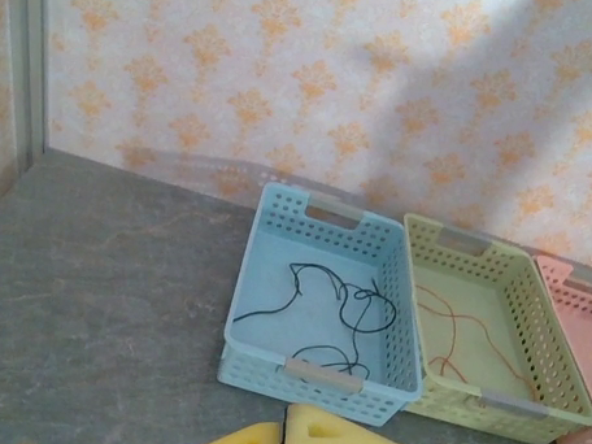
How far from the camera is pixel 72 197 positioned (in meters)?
0.69

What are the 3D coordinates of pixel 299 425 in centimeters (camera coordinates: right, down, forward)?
(0.1, 3.4, 8.4)

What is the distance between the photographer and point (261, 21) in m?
0.62

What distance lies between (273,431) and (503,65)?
65.0 centimetres

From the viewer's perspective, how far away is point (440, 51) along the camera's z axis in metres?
0.63

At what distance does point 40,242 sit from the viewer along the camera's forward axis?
0.61 m

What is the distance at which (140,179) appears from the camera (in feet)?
2.49

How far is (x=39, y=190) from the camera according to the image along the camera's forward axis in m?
0.68

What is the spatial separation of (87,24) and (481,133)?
52.6cm

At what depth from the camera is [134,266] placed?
627 mm

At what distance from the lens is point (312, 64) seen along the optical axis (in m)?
0.65

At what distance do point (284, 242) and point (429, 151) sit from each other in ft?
0.78

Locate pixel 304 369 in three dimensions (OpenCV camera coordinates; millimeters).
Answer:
(8, 142, 486)

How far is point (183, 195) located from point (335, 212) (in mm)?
228

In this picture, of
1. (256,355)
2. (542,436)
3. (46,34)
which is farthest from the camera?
(46,34)

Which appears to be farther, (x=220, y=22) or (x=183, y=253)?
(x=183, y=253)

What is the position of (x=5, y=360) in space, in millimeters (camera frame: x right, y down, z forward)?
(-287, 136, 485)

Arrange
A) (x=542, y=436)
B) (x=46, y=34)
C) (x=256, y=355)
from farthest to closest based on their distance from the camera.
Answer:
1. (x=46, y=34)
2. (x=542, y=436)
3. (x=256, y=355)

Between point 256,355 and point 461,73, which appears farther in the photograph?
point 461,73

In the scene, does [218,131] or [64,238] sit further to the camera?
[218,131]

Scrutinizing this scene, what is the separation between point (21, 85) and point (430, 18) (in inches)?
20.45

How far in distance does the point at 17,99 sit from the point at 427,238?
1.980 ft

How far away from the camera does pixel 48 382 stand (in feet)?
1.58
